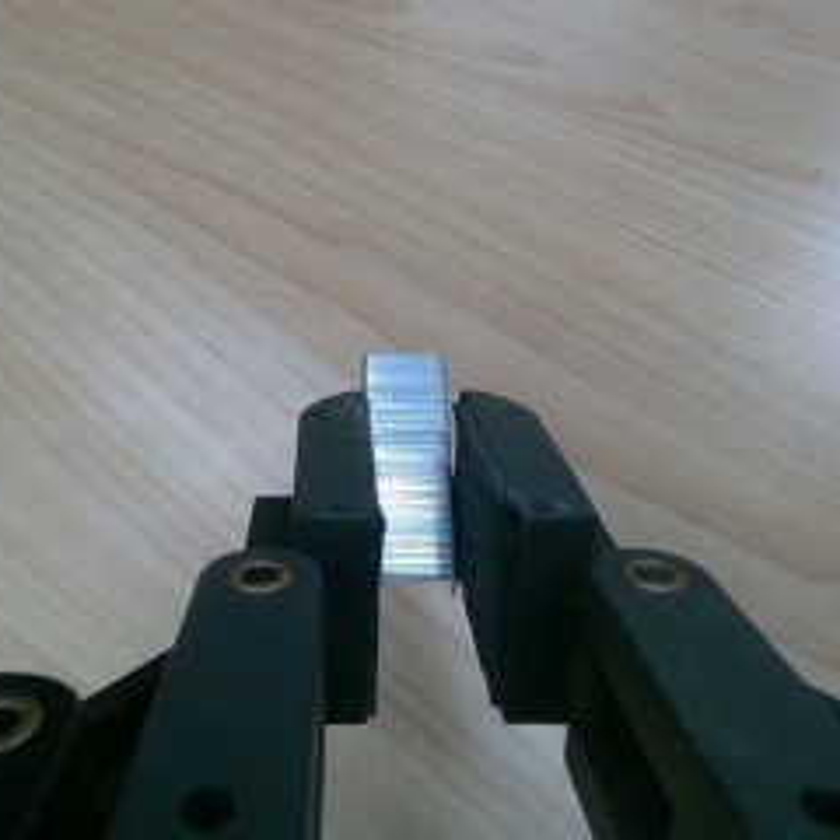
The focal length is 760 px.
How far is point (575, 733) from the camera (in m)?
0.073
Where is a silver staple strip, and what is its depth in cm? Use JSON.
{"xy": [400, 376], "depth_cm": 10.0}
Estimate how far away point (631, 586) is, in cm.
6.8
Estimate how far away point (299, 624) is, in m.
0.064
